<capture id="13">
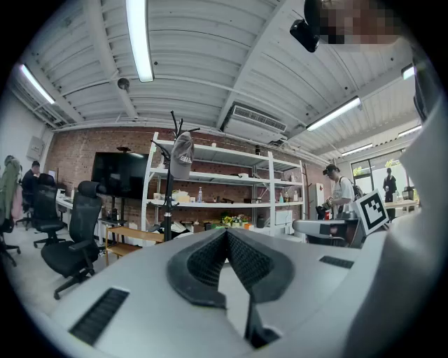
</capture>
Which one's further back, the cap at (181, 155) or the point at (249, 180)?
The point at (249, 180)

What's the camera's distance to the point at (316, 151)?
3.34 m

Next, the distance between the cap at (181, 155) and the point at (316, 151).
4.85 m

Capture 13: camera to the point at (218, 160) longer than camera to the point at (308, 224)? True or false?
True

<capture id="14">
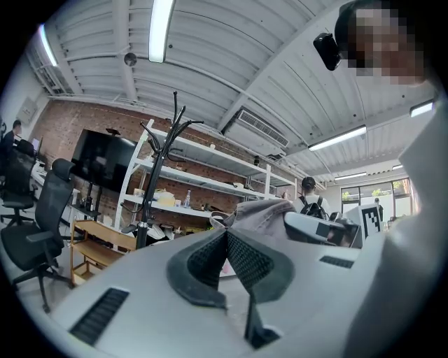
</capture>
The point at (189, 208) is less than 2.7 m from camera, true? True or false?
True

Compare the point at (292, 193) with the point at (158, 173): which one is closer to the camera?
The point at (158, 173)

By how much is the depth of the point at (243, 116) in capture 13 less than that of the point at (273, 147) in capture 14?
0.46 m

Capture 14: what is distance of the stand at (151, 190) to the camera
0.48 m

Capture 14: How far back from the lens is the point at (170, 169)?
1.17 m

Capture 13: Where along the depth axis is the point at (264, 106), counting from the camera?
1.84 m

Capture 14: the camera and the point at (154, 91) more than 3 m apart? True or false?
False

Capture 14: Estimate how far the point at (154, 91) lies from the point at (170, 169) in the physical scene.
1.80 m

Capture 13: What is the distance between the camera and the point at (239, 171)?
2.43 m

